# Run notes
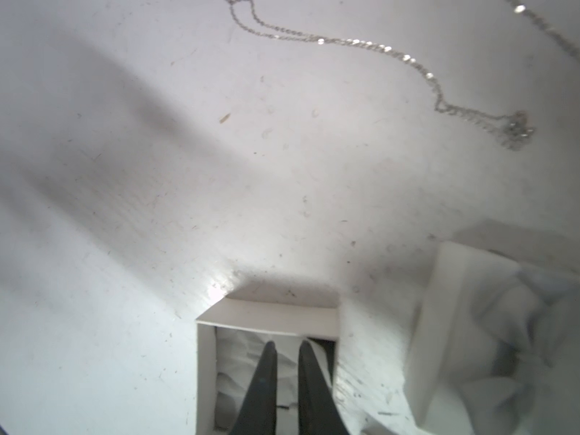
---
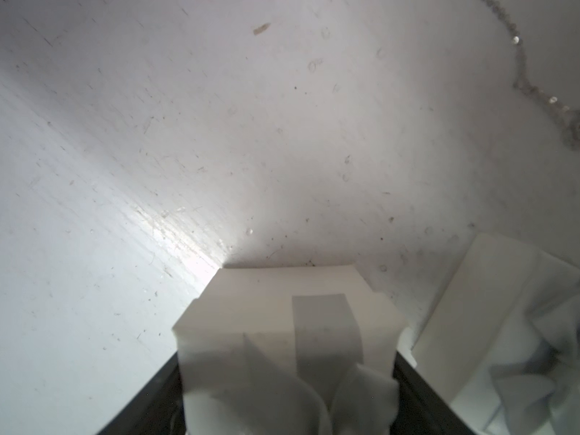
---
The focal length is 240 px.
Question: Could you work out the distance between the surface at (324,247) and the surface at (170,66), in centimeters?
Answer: Roughly 11.1cm

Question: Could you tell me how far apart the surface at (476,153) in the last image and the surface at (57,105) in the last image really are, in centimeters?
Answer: Roughly 20.7cm

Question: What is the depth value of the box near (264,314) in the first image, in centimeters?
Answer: Roughly 13.6cm

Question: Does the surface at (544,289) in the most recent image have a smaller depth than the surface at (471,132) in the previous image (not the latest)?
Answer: Yep

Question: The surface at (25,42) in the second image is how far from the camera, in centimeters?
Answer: Roughly 11.2cm

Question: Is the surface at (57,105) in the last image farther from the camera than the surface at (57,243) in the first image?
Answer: Nope

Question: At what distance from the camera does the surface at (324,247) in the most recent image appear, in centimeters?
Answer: Roughly 12.9cm

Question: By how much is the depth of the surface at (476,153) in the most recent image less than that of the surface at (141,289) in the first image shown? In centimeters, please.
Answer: 4.5cm

